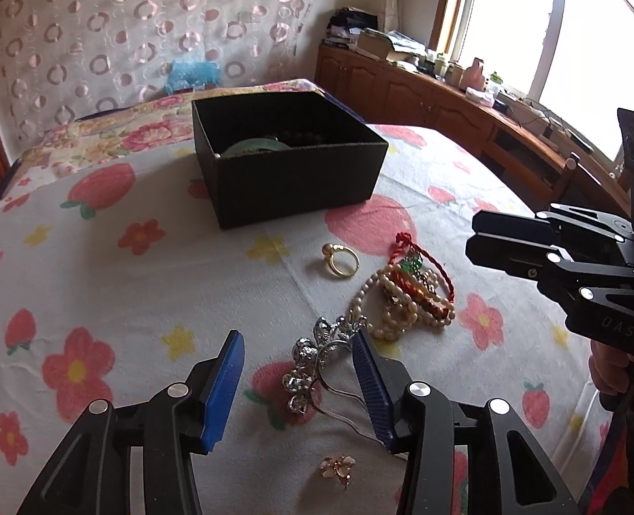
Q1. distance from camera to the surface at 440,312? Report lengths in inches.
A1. around 6.3 inches

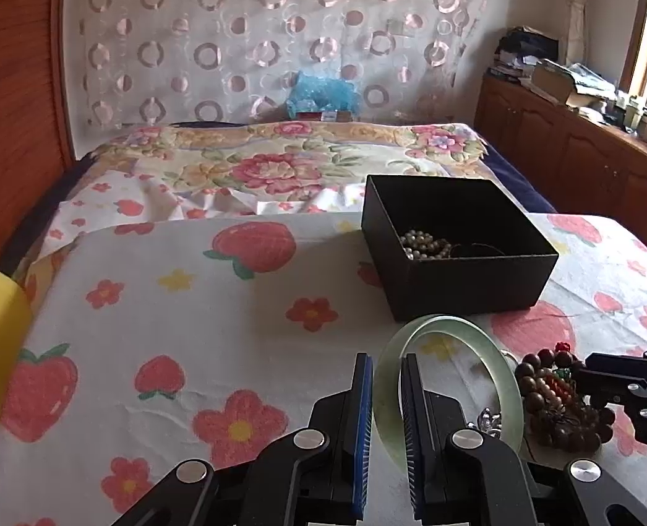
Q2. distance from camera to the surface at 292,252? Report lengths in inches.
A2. around 13.1 inches

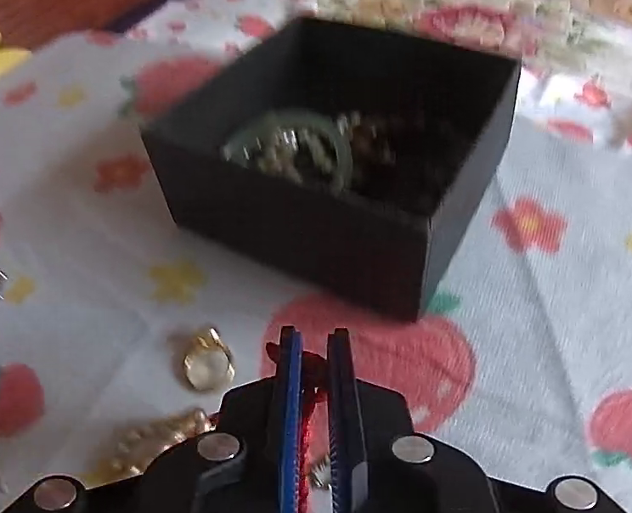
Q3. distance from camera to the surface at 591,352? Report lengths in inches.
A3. around 7.2 inches

